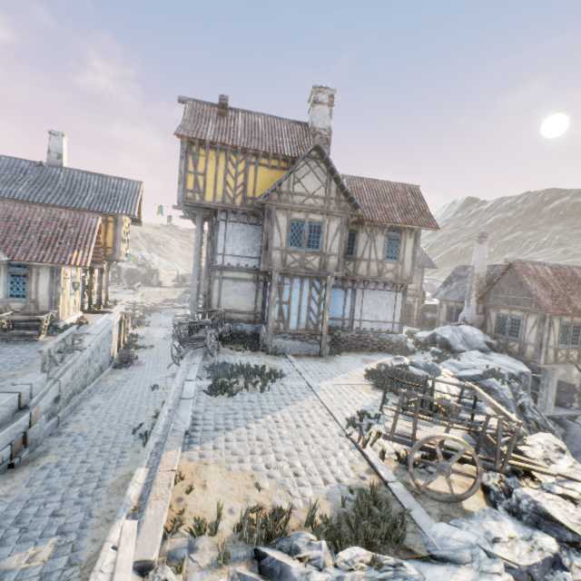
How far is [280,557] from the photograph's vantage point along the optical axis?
3.60 m

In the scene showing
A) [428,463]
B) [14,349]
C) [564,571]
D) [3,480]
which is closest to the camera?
[564,571]

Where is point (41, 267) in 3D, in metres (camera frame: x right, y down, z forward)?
(-12.31, -1.14, 14.35)

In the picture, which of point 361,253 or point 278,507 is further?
point 361,253

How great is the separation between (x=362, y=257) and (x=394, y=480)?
11.6 m

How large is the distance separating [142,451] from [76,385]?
591 cm

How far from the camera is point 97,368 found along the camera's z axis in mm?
14758

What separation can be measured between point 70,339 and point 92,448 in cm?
465

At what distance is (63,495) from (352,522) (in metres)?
5.23

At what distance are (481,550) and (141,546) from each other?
4548mm

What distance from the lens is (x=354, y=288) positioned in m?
16.2

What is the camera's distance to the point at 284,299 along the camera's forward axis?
46.3 ft

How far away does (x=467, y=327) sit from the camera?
18844 mm

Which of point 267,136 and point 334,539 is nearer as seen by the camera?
point 334,539

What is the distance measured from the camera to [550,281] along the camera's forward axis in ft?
58.6

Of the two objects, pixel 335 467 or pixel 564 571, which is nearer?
pixel 564 571

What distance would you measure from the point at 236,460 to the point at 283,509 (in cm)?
157

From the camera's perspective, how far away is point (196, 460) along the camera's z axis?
564cm

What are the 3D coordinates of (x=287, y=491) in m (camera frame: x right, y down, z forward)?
(-0.06, 3.49, 5.04)

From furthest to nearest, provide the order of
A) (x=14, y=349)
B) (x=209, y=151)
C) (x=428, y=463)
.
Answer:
(x=209, y=151) → (x=14, y=349) → (x=428, y=463)

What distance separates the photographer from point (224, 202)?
14758 millimetres

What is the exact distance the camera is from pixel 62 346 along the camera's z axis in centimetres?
1184

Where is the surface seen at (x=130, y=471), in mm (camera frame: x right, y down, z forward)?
(-3441, 3889, 6238)
